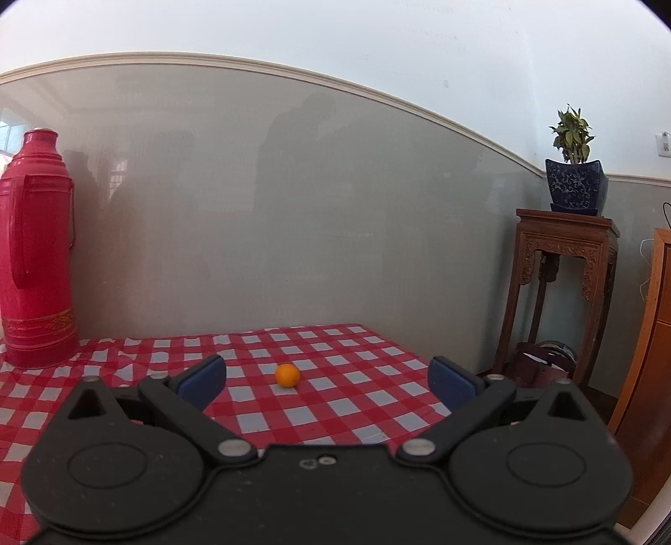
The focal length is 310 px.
Operator: If someone at the camera is told to take the leftmost of the two, which do they pick, the small orange at <287, 375> or the potted plant? Answer in JSON.
Robot: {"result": "the small orange"}
Operator: In top-left-origin pixel coordinates, would checking whether the y of the small orange at <287, 375> exceeds the y of the potted plant return true? Answer in JSON.
Robot: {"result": "yes"}
Operator: Turn the image a quarter turn counterclockwise. Which of the small orange at <287, 375> or the potted plant would then be further right? Answer in JSON.
Robot: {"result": "the small orange"}
Operator: In image pixels, stepping by dx = x of the small orange at <287, 375> minus x of the potted plant moves you which way, left or right? Answer in JSON.
Robot: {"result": "left"}
Operator: First claim: the small orange at <287, 375> is not nearer the camera than the potted plant. Second claim: the potted plant is not nearer the camera than the small orange at <287, 375>. Which is accurate, the second claim or the first claim? Answer in JSON.
Robot: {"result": "the second claim"}
